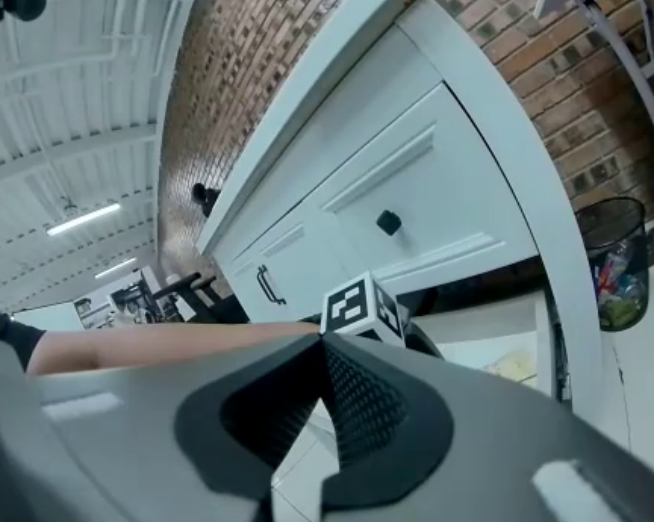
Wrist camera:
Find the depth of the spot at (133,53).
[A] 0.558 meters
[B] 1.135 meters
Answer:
[B] 1.135 meters
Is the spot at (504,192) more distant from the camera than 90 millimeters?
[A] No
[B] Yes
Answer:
[B] Yes
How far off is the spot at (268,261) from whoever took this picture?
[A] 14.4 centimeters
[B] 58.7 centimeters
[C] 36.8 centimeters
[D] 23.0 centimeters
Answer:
[B] 58.7 centimeters
